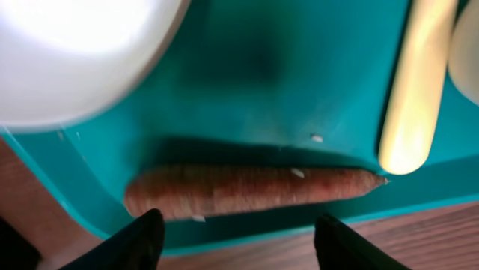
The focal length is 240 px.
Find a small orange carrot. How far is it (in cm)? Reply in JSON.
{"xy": [251, 190], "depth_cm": 12.3}
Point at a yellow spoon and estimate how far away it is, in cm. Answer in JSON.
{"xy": [415, 90], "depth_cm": 9.9}
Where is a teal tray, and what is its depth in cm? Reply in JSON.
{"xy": [284, 90], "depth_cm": 11.0}
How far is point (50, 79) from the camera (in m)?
0.11
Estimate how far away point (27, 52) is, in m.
0.10
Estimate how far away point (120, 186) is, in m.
0.14
